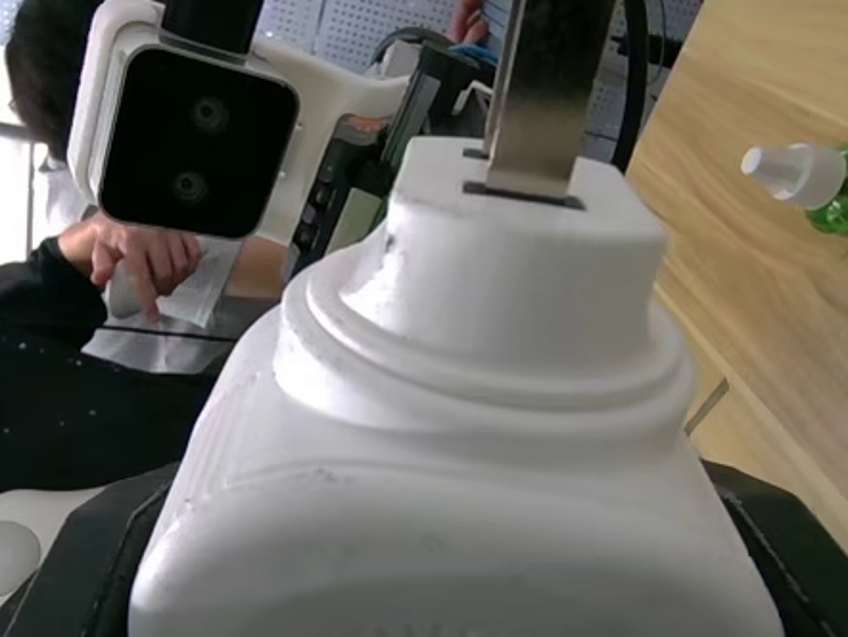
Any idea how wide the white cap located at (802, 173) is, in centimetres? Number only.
2.5

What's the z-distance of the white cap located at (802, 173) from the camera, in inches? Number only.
13.7

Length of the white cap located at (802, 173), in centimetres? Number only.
4.6

